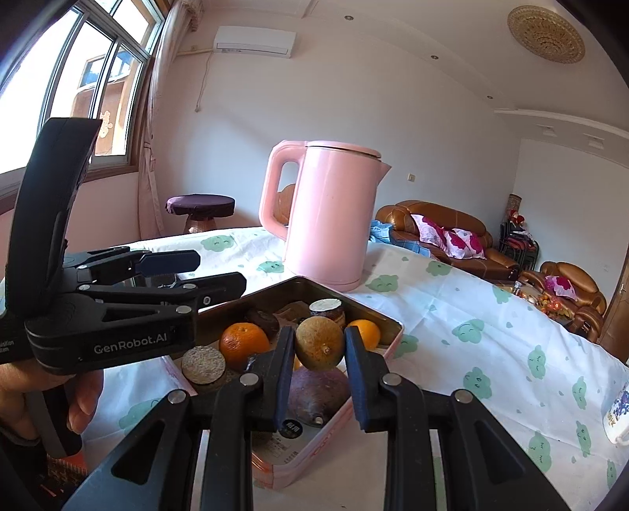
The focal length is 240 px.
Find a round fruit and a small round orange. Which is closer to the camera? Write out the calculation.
Round fruit: at (319, 343), depth ~ 10.7 cm
Small round orange: at (370, 332), depth ~ 24.5 cm
Compare the depths: 10.7 < 24.5
Answer: round fruit
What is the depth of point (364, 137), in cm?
232.4
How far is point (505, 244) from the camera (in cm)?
303.3
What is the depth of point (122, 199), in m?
1.43
